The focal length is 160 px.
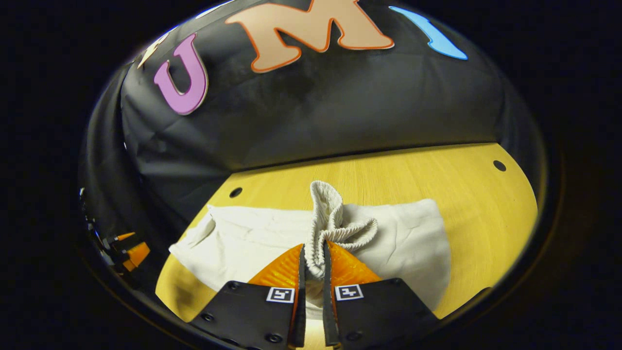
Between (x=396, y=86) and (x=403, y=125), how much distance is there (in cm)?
12.2

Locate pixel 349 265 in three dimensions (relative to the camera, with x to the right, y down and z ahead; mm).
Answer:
(26, 69, 92)

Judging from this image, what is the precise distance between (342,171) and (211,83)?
45.3 centimetres

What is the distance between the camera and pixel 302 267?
0.310ft

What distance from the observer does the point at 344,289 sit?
6.1 cm

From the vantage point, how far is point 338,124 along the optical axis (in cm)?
37.0

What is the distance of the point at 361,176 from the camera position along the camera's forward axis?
1.179 ft

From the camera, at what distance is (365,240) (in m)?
0.151

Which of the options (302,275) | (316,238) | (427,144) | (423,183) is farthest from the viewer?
(427,144)

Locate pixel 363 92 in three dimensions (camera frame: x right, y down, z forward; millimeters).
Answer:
(118, -224, 293)

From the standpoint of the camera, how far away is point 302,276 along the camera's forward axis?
0.270 feet

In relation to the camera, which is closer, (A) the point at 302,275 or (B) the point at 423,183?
(A) the point at 302,275

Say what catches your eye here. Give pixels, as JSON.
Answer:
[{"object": "trousers", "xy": [233, 238]}]

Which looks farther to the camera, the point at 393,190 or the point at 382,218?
the point at 393,190

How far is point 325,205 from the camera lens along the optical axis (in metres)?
0.184

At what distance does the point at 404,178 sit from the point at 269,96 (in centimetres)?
38.4

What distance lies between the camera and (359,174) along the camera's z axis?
371mm

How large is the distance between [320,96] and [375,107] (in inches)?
5.24
